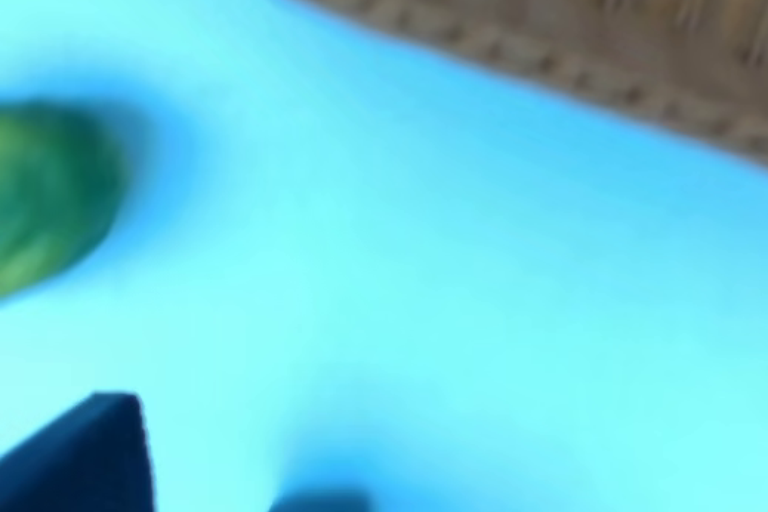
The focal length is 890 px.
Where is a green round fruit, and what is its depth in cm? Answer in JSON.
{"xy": [64, 181], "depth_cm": 25.0}
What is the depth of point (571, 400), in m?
0.307
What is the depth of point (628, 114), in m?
0.230
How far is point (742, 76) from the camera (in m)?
0.256
